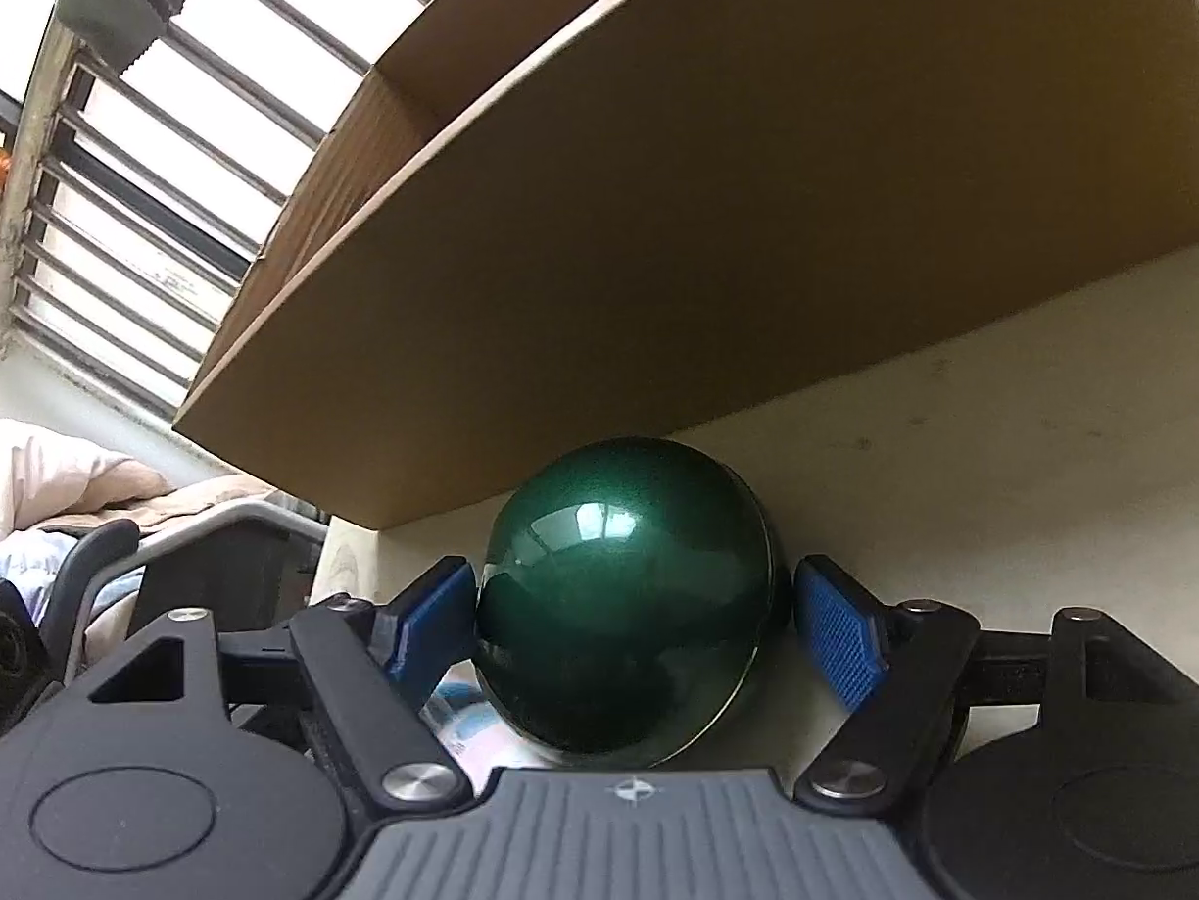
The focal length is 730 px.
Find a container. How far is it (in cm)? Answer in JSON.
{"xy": [626, 597], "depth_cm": 11.4}
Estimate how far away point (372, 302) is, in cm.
18.2
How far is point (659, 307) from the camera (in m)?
0.17
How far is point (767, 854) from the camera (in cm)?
4.8
